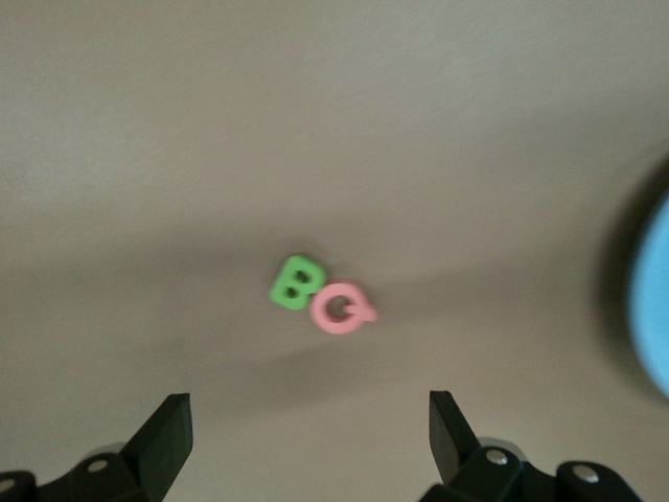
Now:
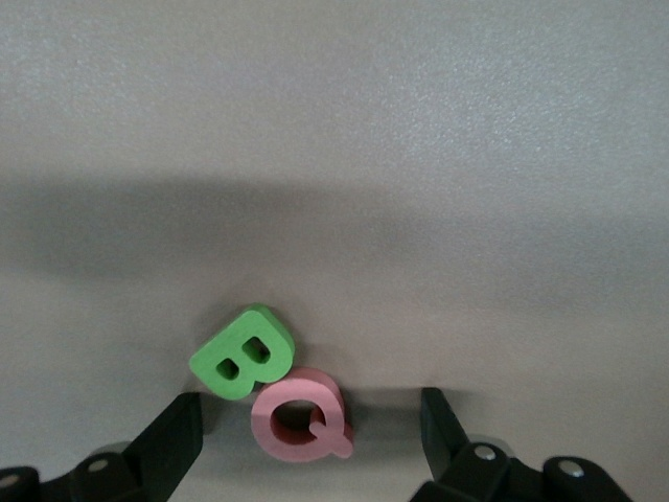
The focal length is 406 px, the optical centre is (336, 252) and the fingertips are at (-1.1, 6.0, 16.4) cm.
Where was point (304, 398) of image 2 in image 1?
[337, 294]
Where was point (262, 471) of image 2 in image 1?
[322, 350]
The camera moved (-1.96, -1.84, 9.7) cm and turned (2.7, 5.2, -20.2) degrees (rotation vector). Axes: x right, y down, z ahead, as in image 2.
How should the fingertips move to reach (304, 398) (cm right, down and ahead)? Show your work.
In image 1: (337, 294)
Lens distortion: small
With the camera's turn undone = (337, 294) rotated by (-2.7, -5.2, 20.2) degrees = (283, 305)
Disparity in y = 305 - 398 = -93 px
Pixels from centre = 305 - 252 = 53 px
Depth = (focal length · move down - pixels from centre · move ahead) / disparity = (406 · (-1.84) - 53 · 9.7) / (-93) = (-747.04 - 514.1) / (-93) = -1261.14 / (-93) = 13.6 cm
Right of the camera = (x - centre x) · depth / focal length = (304 - 336) · 13.6 / 406 = -1.1 cm
Down from the camera = (y - centre y) · depth / focal length = (398 - 252) · 13.6 / 406 = 4.9 cm
Offset = (right, down, depth) - fingertips = (-1.1, 4.9, 13.6) - (-1.1, 6.0, 16.4) = (0.0, -1.1, -2.8) cm
Between the fingers? maybe
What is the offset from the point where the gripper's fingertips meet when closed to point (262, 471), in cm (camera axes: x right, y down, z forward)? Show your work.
In image 1: (322, 350)
Lens distortion: small
With the camera's turn undone = (322, 350) rotated by (-2.7, -5.2, 20.2) degrees = (248, 354)
Disparity in y = 354 - 471 = -117 px
Pixels from centre = 354 - 252 = 102 px
Depth = (focal length · move down - pixels from centre · move ahead) / disparity = (406 · (-1.84) - 102 · 9.7) / (-117) = (-747.04 - 989.4) / (-117) = -1736.44 / (-117) = 14.8 cm
Right of the camera = (x - centre x) · depth / focal length = (262 - 336) · 14.8 / 406 = -2.7 cm
Down from the camera = (y - centre y) · depth / focal length = (471 - 252) · 14.8 / 406 = 8.0 cm
Offset = (right, down, depth) - fingertips = (-2.7, 8.0, 14.8) - (-1.1, 6.0, 16.4) = (-1.6, 2.0, -1.6) cm
Between the fingers? no
